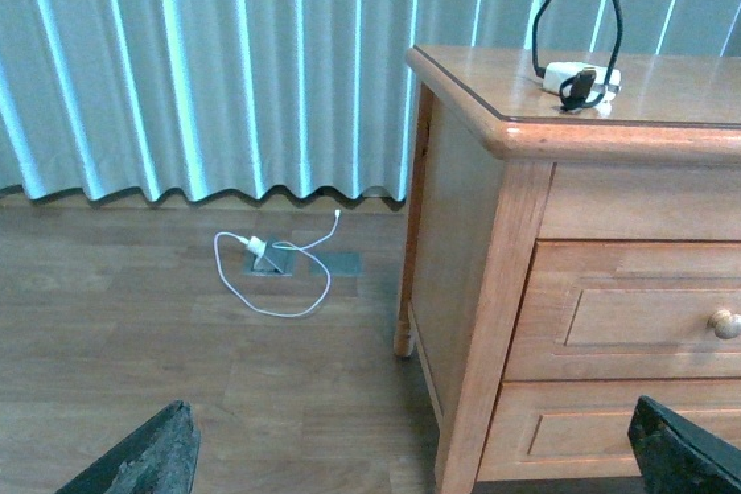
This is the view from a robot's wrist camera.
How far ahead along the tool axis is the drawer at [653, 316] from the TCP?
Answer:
Approx. 32.7 centimeters
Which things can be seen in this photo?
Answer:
A wooden cabinet with drawers, a white charger and cable plugged in at the floor, a white adapter with black cords, a blue-grey curtain and two dark gripper fingers.
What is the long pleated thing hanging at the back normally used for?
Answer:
Blocking light or giving privacy
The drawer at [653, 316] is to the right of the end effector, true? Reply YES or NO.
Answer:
YES
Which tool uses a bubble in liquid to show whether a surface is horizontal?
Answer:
A spirit level
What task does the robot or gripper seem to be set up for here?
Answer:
Possibly handling the white charging cable
